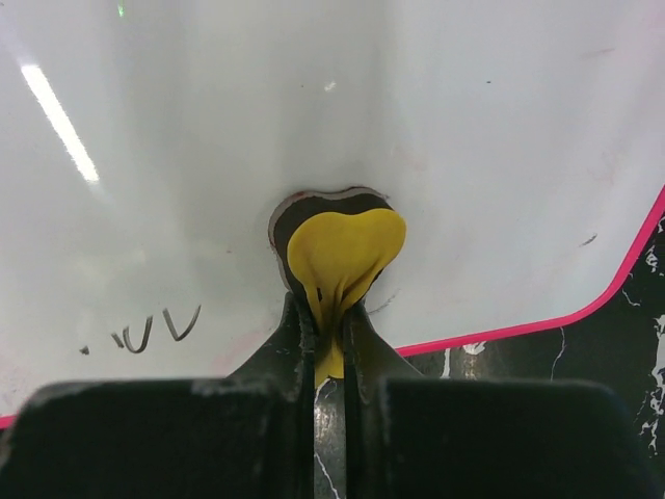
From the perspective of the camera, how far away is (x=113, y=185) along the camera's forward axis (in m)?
0.114

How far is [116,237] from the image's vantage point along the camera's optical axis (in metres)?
0.123

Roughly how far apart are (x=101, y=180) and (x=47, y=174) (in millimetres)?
13

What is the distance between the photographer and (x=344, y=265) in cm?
11.8

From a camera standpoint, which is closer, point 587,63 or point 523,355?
point 587,63

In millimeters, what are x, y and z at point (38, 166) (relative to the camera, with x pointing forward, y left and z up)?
(107, 79, 23)

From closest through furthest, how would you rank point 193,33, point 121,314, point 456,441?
1. point 456,441
2. point 193,33
3. point 121,314

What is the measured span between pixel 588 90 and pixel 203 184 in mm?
121

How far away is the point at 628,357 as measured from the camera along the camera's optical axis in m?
0.220

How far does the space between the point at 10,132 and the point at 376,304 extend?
12.5 cm

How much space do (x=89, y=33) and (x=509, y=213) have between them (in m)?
0.136

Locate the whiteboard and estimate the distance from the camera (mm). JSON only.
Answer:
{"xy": [499, 156], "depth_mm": 132}

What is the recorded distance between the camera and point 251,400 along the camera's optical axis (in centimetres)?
4.0

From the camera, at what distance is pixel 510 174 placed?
13.7 cm

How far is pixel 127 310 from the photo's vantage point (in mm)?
141

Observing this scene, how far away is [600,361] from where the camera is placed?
0.219 m

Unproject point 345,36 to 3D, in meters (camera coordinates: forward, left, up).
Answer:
(0.102, -0.002, 0.055)

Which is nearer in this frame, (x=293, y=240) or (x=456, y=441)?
(x=456, y=441)
